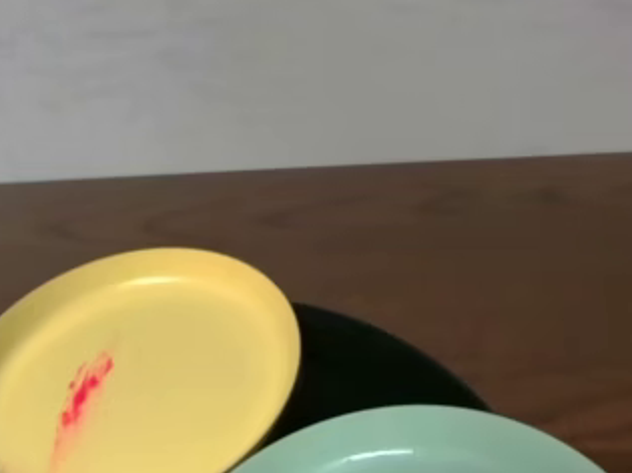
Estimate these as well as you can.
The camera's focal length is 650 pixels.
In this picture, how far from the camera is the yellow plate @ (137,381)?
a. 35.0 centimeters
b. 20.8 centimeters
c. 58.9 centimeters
a
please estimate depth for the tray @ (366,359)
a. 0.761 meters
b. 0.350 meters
b
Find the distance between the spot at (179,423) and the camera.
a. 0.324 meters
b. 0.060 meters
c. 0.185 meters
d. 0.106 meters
a
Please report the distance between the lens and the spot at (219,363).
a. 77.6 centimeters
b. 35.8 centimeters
b
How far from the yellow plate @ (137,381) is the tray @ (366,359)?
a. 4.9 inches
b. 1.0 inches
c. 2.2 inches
a
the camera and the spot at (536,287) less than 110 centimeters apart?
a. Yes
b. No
a
